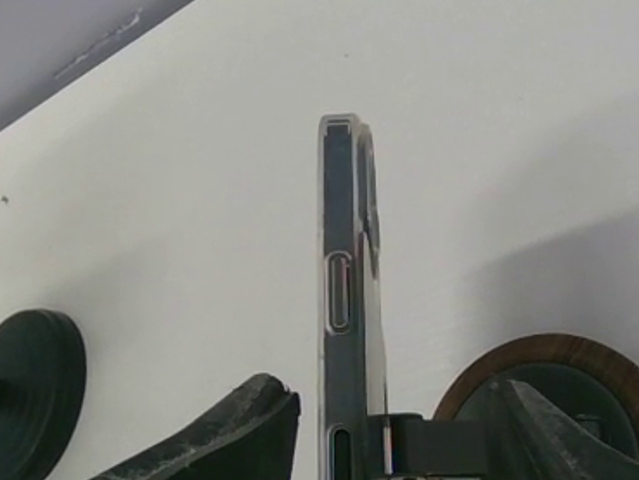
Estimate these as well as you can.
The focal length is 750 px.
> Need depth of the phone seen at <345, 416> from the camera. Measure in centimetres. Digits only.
15.4
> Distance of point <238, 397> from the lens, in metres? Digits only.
0.131
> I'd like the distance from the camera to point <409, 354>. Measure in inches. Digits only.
11.7
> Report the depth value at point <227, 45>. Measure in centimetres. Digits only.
45.6
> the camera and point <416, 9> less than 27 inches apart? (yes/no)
yes
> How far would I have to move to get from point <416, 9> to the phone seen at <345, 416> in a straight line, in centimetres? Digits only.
26.1
